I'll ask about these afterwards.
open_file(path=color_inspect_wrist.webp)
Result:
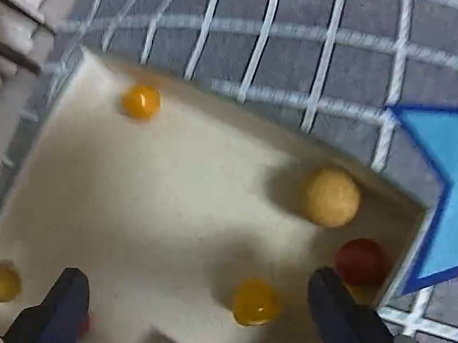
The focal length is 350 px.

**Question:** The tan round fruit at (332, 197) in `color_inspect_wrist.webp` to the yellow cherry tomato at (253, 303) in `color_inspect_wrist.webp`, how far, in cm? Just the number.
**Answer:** 5.4

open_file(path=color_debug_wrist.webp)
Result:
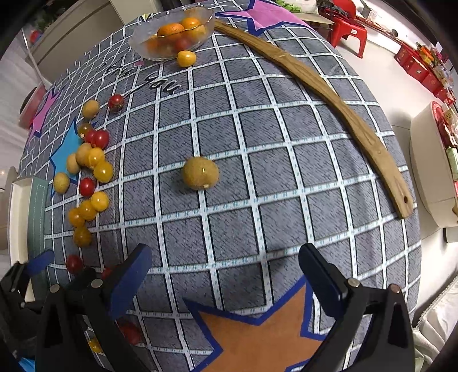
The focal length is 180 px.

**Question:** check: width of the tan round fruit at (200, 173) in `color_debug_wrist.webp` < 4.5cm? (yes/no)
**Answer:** yes

